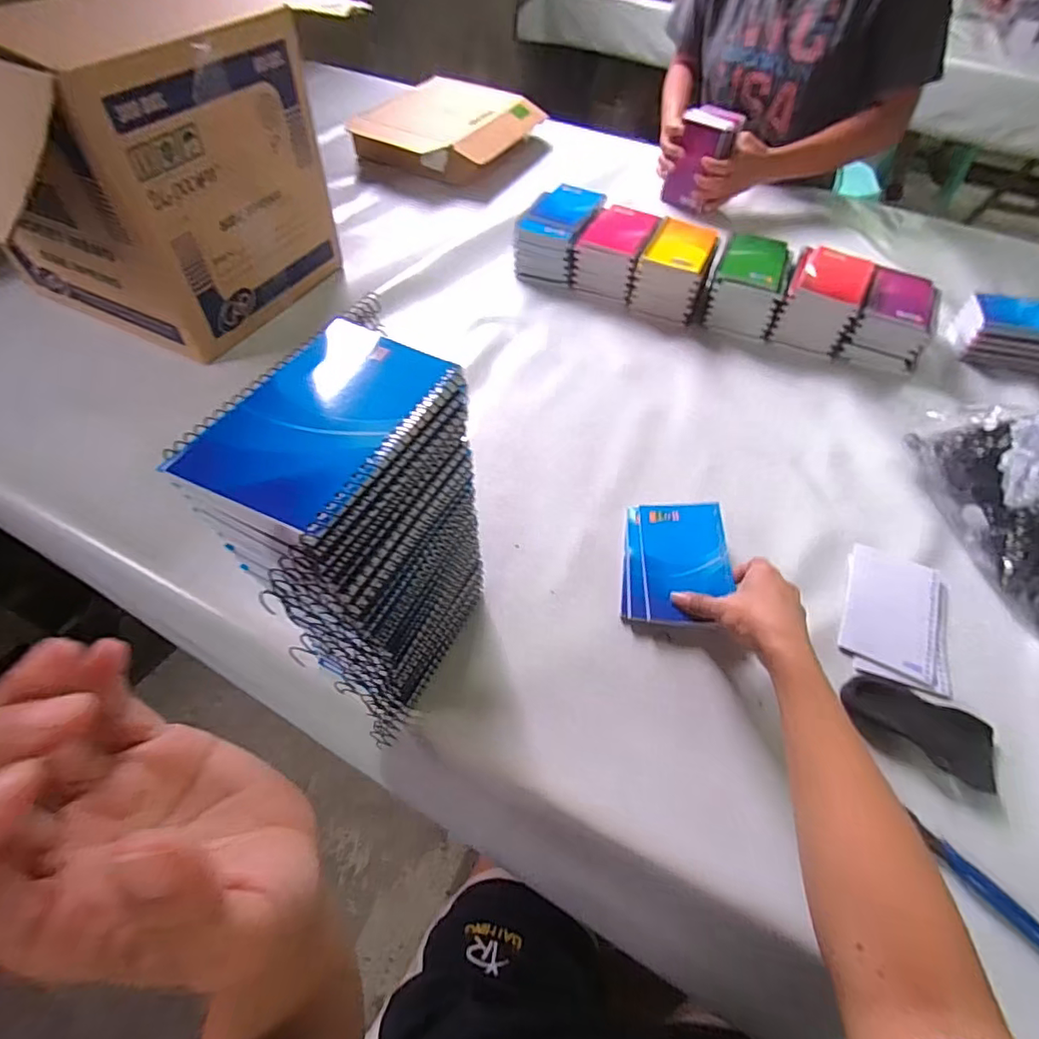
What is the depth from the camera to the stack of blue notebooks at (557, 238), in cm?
83.9
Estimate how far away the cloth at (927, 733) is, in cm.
44.8
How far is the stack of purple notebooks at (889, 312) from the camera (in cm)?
75.4
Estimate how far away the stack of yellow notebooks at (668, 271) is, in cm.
79.0
